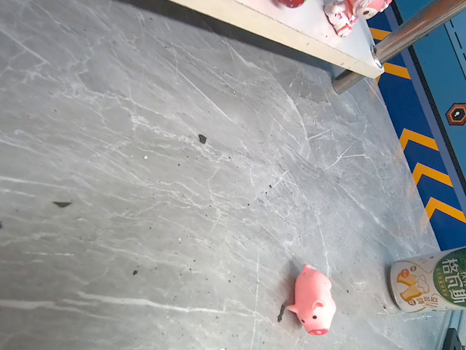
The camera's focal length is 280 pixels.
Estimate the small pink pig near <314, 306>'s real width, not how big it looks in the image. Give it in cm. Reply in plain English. Measured across, the small pink pig near <314, 306> comes to 3.4 centimeters.
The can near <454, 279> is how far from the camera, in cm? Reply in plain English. The camera sees the can near <454, 279> at a depth of 31.3 centimeters.
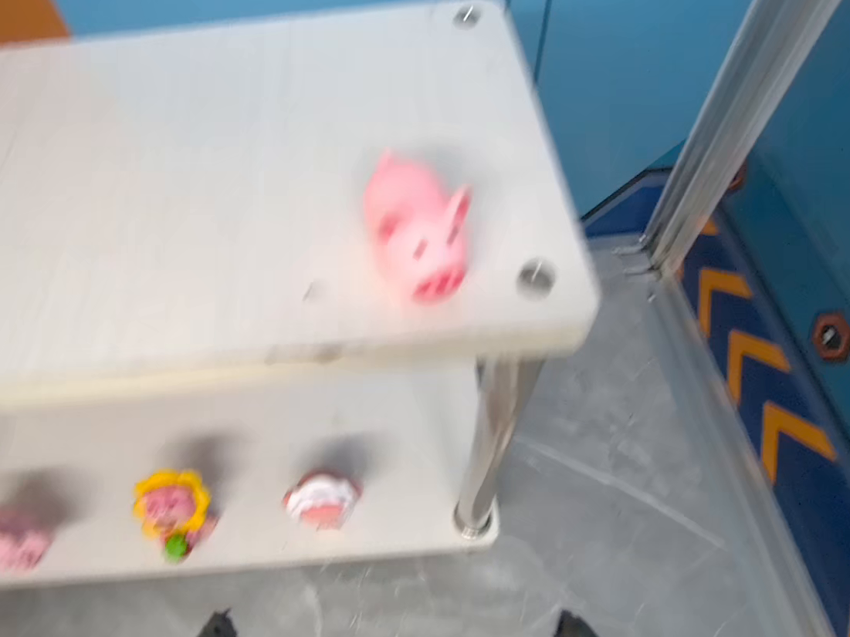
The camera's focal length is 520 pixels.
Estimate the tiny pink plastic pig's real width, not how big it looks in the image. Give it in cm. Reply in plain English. Measured across, the tiny pink plastic pig comes to 3.1 centimeters.
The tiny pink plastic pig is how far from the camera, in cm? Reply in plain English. The camera sees the tiny pink plastic pig at a depth of 16.4 centimeters.
